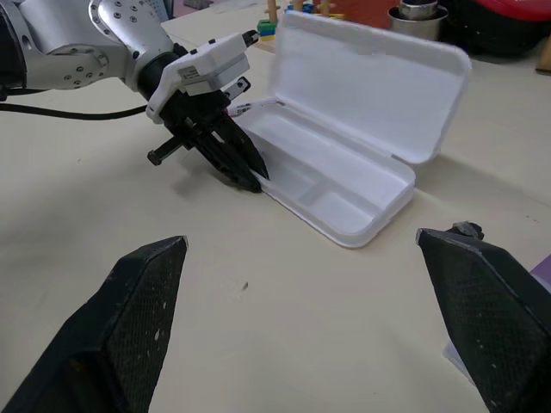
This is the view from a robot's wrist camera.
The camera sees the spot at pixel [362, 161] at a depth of 13.0 in.
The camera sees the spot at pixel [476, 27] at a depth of 17.5 in.
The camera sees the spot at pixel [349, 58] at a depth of 11.8 in.
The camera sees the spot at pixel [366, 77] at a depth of 11.5 in.
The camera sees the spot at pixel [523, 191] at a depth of 11.6 in.
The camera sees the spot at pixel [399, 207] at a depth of 11.1 in.
